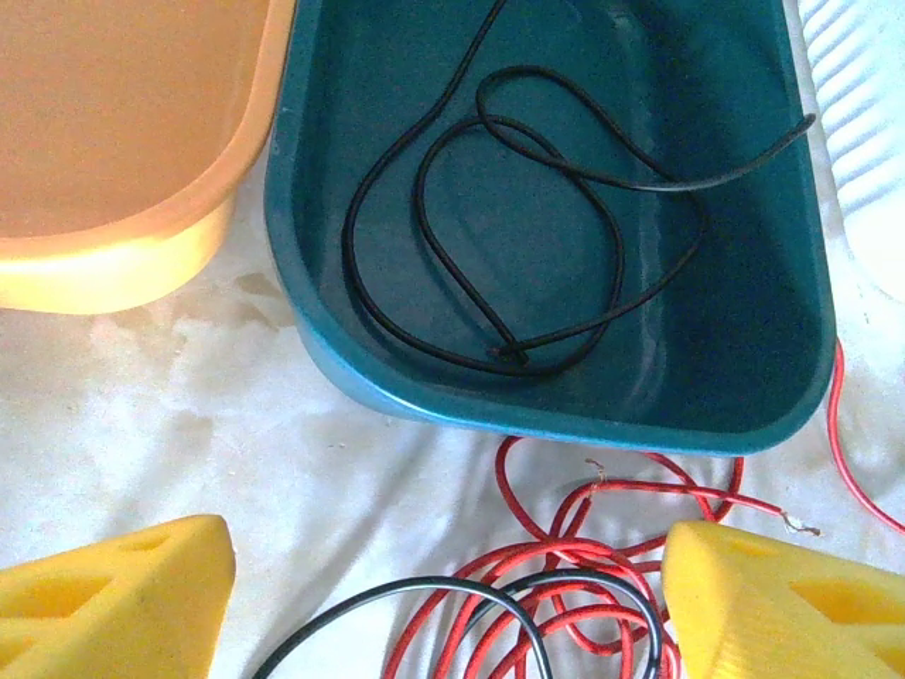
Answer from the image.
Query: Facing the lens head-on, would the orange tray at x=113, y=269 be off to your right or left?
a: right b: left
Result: a
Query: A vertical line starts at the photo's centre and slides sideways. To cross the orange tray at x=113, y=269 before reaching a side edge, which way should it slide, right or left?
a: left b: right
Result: a
